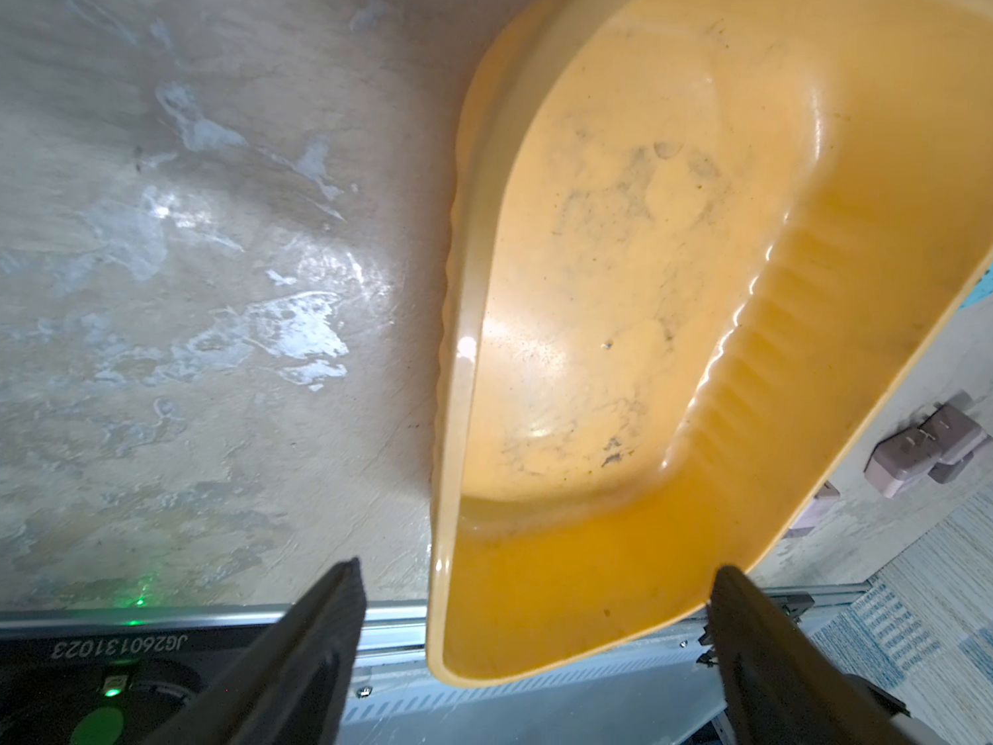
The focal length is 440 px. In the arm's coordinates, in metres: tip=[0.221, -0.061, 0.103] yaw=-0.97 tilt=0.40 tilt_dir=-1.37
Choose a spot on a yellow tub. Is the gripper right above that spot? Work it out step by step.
Yellow tub: at (757, 142)
Spot straight below the gripper: (458, 344)
Gap right in the picture ~ 0.111 m
Gap up in the picture ~ 0.058 m
Picture right, in the arm's axes = (cos(yaw), sin(yaw)) = (cos(-0.97), sin(-0.97)) = (0.565, -0.825)
Picture up, in the arm's axes = (-sin(yaw), cos(yaw)) = (0.825, 0.565)
Move = gap right * picture right + gap up * picture up = 0.111 * (0.565, -0.825) + 0.058 * (0.825, 0.565) = (0.111, -0.059) m
New position = tip + move = (0.221, -0.061) + (0.111, -0.059) = (0.332, -0.120) m
Length of the move = sqrt(0.111**2 + (-0.059)**2) = 0.126 m
Lined up (within 0.02 m)? 0.126 >= 0.02, so no
